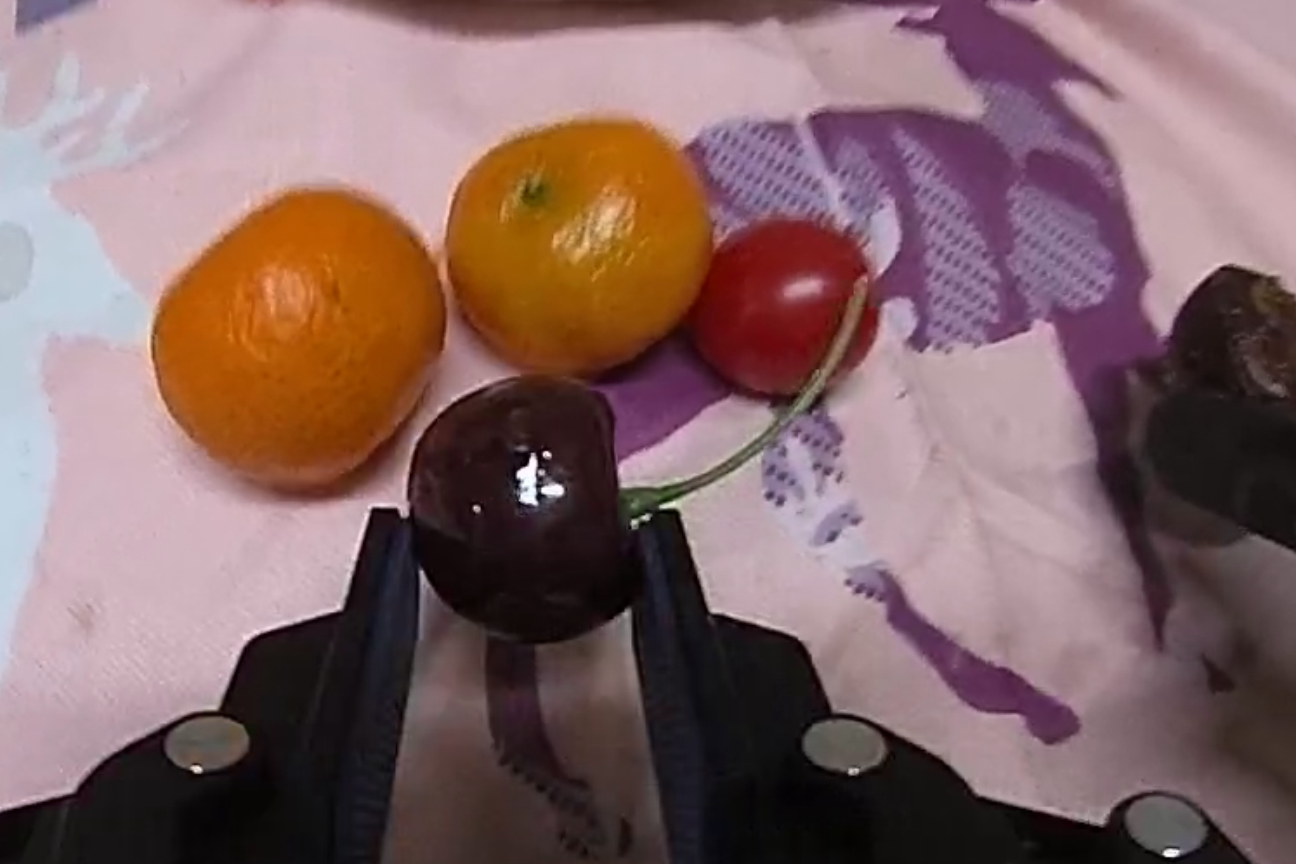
1. A tool is carried from the orange @ x=297, y=342 straight over to the red tomato @ x=779, y=280. Does it head right or left in the picture?
Right
2. If you stuck a marker halfway between the orange @ x=297, y=342 and the red tomato @ x=779, y=280, which side of the marker would the red tomato @ x=779, y=280 be on, left or right?
Right
